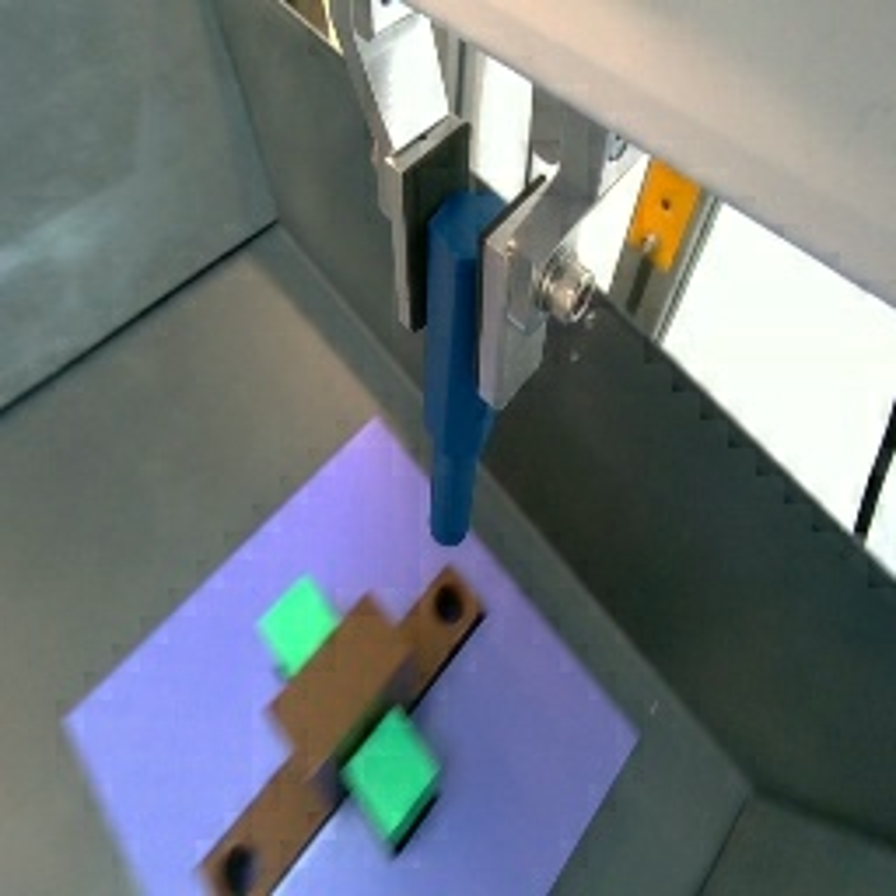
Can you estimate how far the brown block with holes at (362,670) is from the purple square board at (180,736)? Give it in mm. The distance of the purple square board at (180,736) from the brown block with holes at (362,670) is about 132 mm.
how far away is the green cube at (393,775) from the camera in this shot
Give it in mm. Measured from the camera, the green cube at (393,775) is 247 mm away.
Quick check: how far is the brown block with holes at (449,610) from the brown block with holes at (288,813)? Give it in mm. The direct distance between the brown block with holes at (449,610) and the brown block with holes at (288,813) works out to 122 mm.
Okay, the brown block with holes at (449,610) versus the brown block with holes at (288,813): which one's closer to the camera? Looking at the brown block with holes at (449,610) and the brown block with holes at (288,813), the camera sits closer to the brown block with holes at (288,813).
